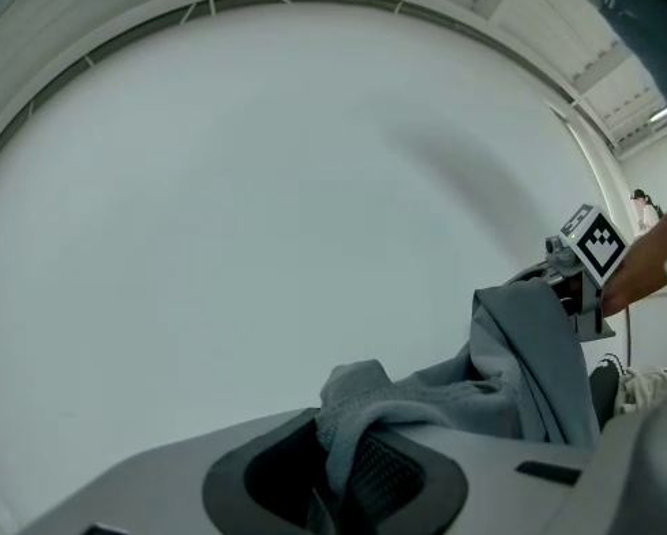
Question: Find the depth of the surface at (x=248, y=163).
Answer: approximately 0.391 m

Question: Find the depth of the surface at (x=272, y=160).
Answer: approximately 0.397 m

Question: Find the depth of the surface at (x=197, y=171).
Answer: approximately 0.378 m

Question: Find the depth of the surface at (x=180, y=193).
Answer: approximately 0.363 m

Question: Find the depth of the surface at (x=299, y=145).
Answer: approximately 0.411 m

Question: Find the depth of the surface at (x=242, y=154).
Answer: approximately 0.395 m

